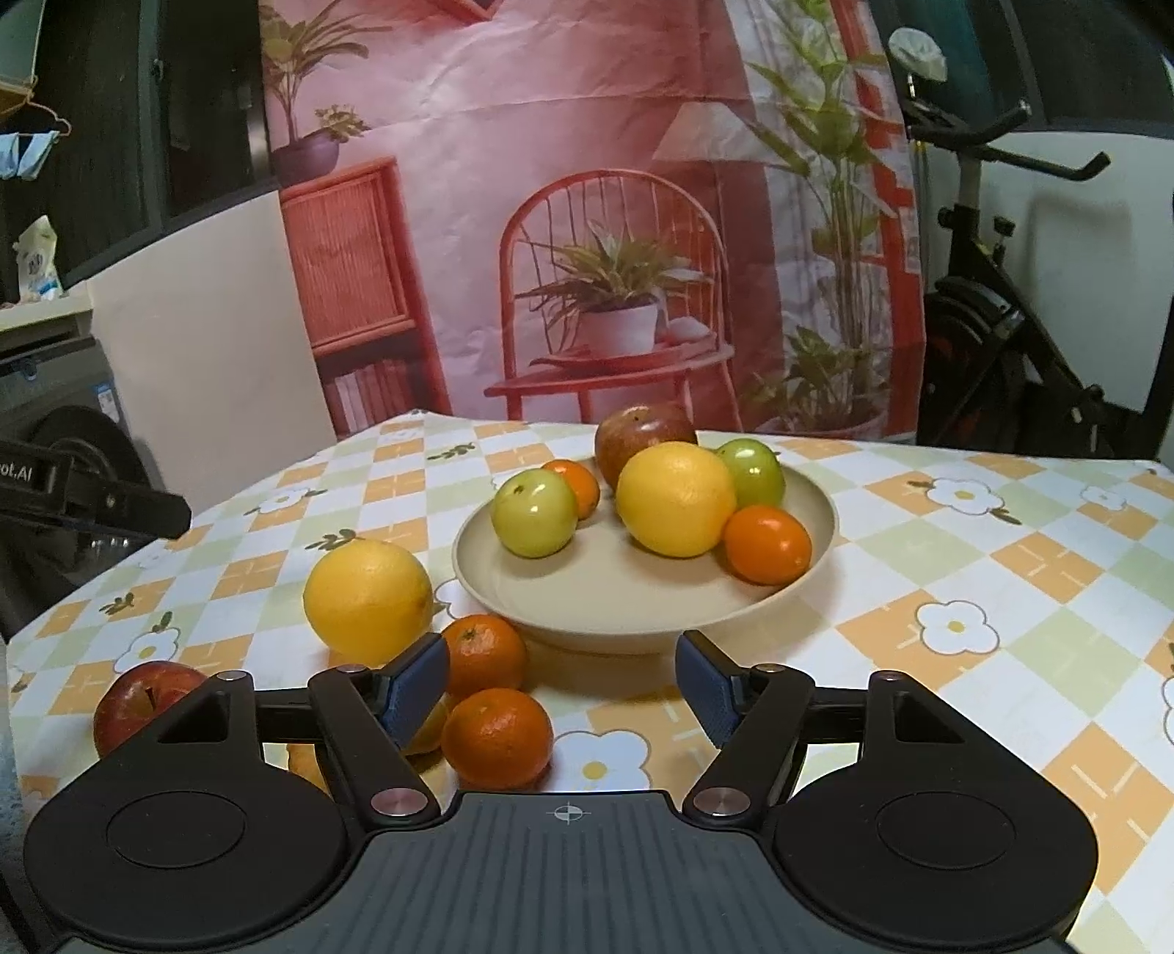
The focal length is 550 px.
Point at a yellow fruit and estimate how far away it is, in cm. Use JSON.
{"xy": [674, 492], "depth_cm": 25.1}
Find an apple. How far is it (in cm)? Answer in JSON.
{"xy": [152, 687], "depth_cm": 14.9}
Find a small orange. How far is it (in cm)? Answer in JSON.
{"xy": [768, 544], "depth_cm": 22.6}
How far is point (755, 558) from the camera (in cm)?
23.1
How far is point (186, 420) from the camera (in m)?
1.101
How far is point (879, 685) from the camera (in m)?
0.080
